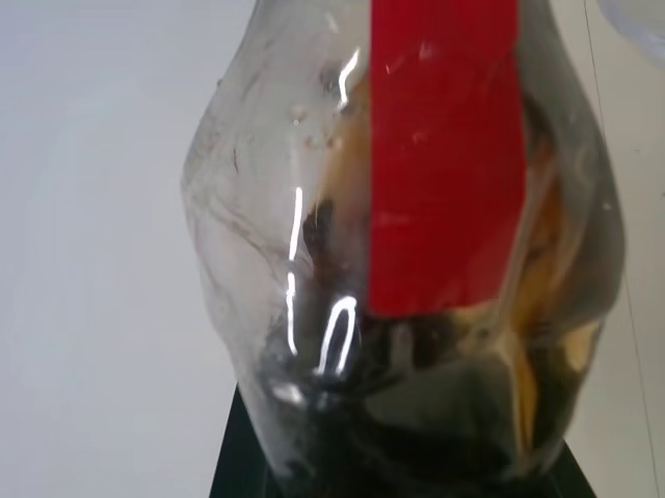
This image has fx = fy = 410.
- nearest to cam (point <240, 408>|point <646, 344>): point <240, 408>
- line length point <646, 344> to point <240, 408>: 0.26m
